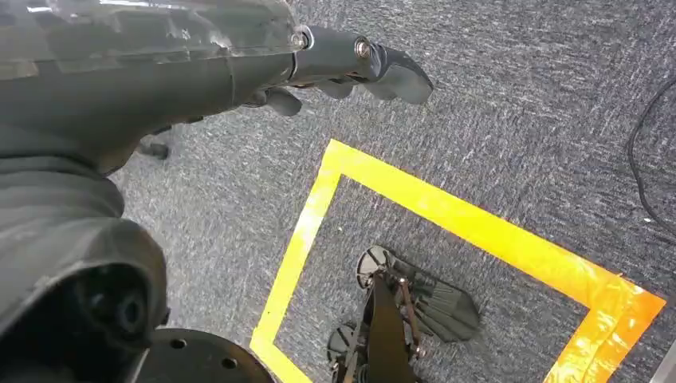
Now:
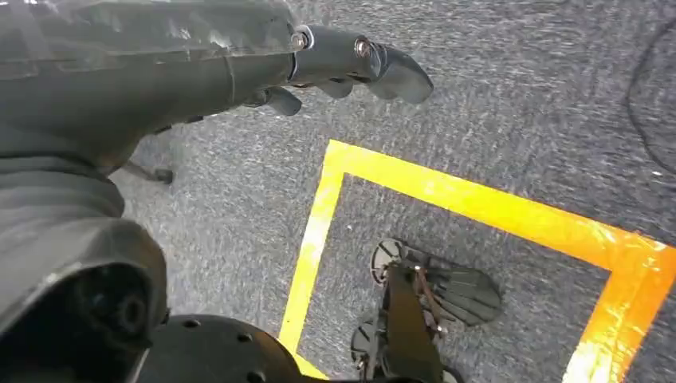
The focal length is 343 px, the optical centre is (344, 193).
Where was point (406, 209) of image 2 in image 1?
[398, 219]
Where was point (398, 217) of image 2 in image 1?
[389, 226]
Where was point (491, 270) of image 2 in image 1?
[474, 291]
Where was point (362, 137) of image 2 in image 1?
[363, 141]
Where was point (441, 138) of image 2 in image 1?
[441, 154]
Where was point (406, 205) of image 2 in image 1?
[398, 215]
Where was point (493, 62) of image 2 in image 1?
[503, 85]
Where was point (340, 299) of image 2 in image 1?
[322, 298]
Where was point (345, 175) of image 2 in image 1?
[342, 176]
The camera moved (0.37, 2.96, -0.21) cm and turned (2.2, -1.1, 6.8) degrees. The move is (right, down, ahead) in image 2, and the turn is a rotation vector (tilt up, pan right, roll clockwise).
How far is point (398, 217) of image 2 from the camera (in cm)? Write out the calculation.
In image 1: (389, 226)
Lens distortion: small
With the camera's turn undone = (389, 226) rotated by (-2.2, 1.1, -6.8) degrees = (400, 233)
Shift in y = 233 - 217 = 16 px
Pixels from centre = 233 - 193 = 40 px
Depth = (focal length * move down - pixels from centre * move ahead) / shift = (343 * 2.96 - 40 * (-0.21)) / 16 = (1015.28 - (-8.4)) / 16 = 1023.68 / 16 = 64.0 cm
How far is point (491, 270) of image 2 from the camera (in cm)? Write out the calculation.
In image 1: (474, 291)
Lens distortion: small
With the camera's turn undone = (474, 291) rotated by (-2.2, 1.1, -6.8) degrees = (495, 289)
Shift in y = 289 - 270 = 19 px
Pixels from centre = 289 - 193 = 96 px
Depth = (focal length * move down - pixels from centre * move ahead) / shift = (343 * 2.96 - 96 * (-0.21)) / 19 = (1015.28 - (-20.16)) / 19 = 1035.44 / 19 = 54.5 cm
